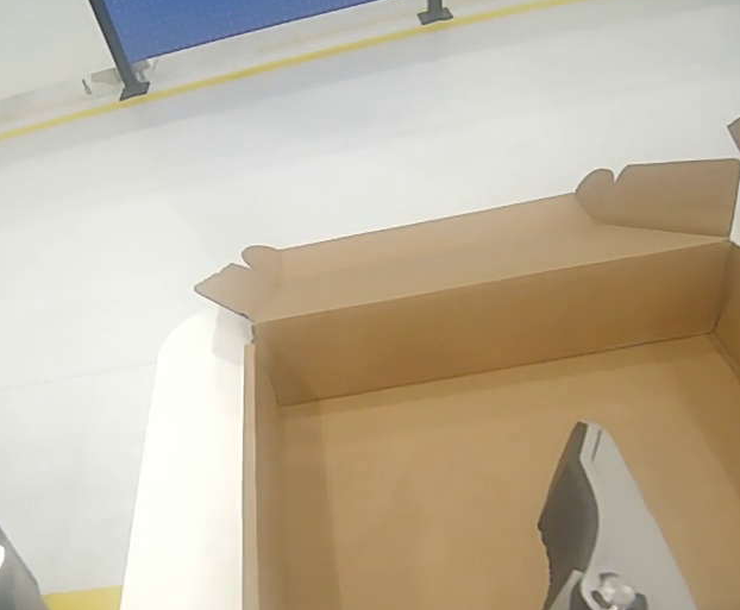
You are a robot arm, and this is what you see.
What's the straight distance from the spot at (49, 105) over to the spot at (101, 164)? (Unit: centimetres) around 88.9 centimetres
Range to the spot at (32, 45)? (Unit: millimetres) around 2763 millimetres
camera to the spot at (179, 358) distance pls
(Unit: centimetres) around 45.7 centimetres
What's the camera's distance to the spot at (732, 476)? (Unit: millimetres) around 330 millimetres
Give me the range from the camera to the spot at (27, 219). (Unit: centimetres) around 219.3 centimetres
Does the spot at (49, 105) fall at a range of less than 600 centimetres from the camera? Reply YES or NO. YES
